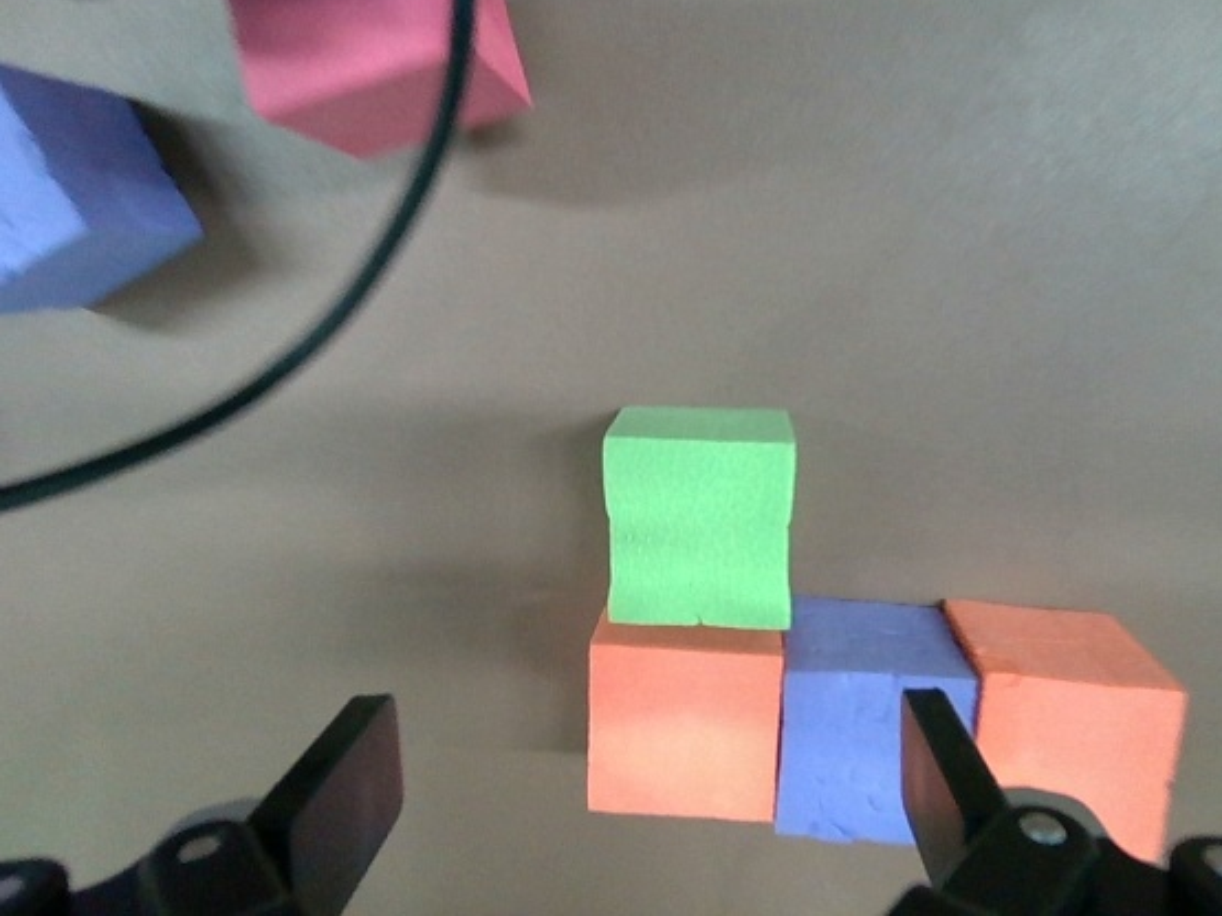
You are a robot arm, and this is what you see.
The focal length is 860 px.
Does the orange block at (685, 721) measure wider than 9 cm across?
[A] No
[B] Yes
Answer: [A] No
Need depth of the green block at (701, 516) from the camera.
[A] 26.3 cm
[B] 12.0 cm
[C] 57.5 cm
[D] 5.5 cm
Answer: [A] 26.3 cm
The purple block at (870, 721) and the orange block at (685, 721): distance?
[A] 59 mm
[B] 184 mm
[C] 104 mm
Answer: [A] 59 mm
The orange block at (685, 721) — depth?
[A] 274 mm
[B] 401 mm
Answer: [A] 274 mm
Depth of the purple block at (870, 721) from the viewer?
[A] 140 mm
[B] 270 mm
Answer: [B] 270 mm
